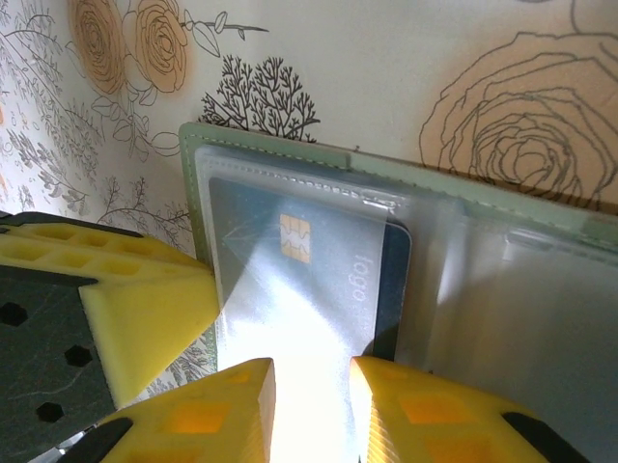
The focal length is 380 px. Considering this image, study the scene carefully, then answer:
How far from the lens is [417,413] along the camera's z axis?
0.065 meters

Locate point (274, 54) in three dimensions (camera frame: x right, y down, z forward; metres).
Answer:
(-0.009, -0.041, 0.086)

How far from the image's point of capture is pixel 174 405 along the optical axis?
6.8 centimetres

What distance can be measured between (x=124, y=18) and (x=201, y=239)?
7.5cm

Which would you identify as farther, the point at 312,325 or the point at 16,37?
the point at 16,37

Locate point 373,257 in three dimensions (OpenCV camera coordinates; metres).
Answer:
(0.013, 0.005, 0.079)

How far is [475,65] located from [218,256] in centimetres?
8.3

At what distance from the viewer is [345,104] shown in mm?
79

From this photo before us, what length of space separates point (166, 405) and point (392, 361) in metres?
0.048

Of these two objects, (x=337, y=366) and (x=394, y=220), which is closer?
(x=394, y=220)

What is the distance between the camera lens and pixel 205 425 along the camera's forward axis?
63 mm

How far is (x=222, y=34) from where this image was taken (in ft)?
0.309

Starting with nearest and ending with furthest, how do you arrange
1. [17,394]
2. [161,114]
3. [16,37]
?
[17,394]
[161,114]
[16,37]

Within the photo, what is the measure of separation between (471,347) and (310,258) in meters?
0.039

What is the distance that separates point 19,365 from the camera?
3.55 inches

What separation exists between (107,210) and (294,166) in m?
0.135

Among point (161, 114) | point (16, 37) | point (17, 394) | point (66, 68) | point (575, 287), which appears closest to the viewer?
point (575, 287)

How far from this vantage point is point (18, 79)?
20.0 cm

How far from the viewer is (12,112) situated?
0.228 m

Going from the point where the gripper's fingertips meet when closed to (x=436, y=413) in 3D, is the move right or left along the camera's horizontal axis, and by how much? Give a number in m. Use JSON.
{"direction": "right", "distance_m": 0.021}

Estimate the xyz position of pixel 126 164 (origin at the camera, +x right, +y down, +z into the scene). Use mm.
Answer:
(-76, -27, 154)

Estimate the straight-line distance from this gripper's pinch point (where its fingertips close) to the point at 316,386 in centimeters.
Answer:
1.4

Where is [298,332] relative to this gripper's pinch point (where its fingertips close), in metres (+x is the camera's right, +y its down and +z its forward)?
(-0.005, -0.009, 0.006)

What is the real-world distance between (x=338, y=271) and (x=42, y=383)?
0.079 m

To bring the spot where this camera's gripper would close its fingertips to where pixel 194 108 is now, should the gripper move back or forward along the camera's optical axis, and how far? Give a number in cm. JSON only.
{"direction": "forward", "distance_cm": 1.9}

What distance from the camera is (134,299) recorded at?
0.319 feet

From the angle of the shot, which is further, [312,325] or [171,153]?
[171,153]
